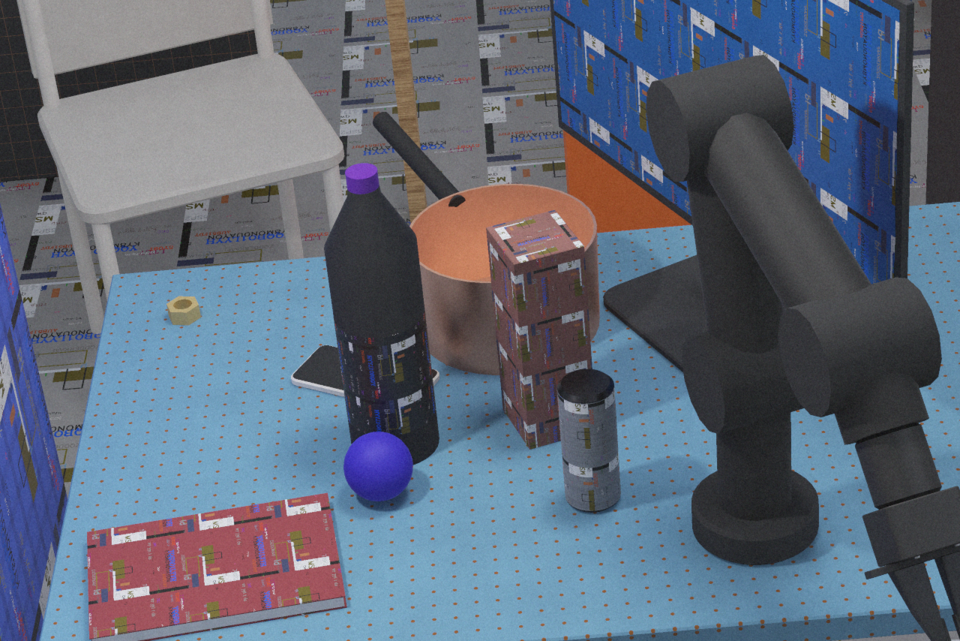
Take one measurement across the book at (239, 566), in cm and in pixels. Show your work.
True size ≈ 23.1 cm
Endpoints: (88, 591), (337, 550)
Apparent size = √((337 - 88)² + (591 - 550)²) = 252 px
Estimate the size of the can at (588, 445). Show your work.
True size ≈ 14.0 cm
Endpoints: (584, 368), (593, 511)
Apparent size = √((593 - 584)² + (511 - 368)²) = 143 px
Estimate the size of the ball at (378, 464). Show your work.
True size ≈ 6.6 cm
Endpoints: (378, 431), (378, 501)
Apparent size = 501 - 431 = 70 px
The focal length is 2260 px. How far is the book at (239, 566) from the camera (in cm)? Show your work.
Distance = focal length · true size / apparent size = 2260 · 23.1 / 252 = 207.2 cm
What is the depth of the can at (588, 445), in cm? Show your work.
Distance = focal length · true size / apparent size = 2260 · 14.0 / 143 = 221.3 cm
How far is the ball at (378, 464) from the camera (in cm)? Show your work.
Distance = focal length · true size / apparent size = 2260 · 6.6 / 70 = 213.1 cm
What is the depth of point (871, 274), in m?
2.089
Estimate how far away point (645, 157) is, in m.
2.409
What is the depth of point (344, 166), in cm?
454.2
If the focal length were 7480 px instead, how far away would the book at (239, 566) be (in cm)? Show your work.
Distance = focal length · true size / apparent size = 7480 · 23.1 / 252 = 685.7 cm
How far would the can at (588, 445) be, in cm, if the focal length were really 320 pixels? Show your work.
Distance = focal length · true size / apparent size = 320 · 14.0 / 143 = 31.3 cm
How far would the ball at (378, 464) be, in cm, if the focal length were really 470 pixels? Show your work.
Distance = focal length · true size / apparent size = 470 · 6.6 / 70 = 44.3 cm
